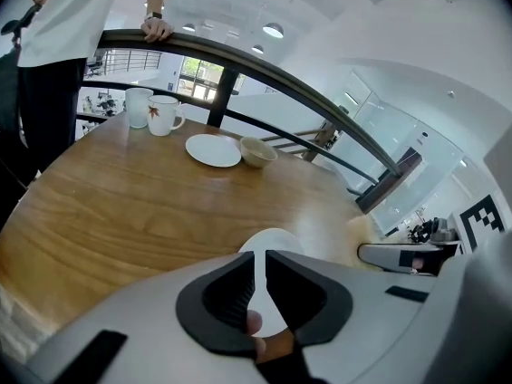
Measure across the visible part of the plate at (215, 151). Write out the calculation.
Physical size ≈ 14.5 cm
Edges: (186, 144), (240, 157)
Size in pixels = √((240 − 186)² + (157 − 144)²) = 56 px
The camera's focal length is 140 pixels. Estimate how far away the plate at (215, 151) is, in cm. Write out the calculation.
Depth = focal length × physical size / size in pixels = 140 × 14.5 / 56 = 36.2 cm
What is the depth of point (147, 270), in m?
0.128
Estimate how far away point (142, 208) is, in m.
0.177
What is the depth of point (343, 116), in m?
0.548
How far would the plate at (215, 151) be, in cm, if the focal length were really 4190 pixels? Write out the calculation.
Depth = focal length × physical size / size in pixels = 4190 × 14.5 / 56 = 1084.9 cm
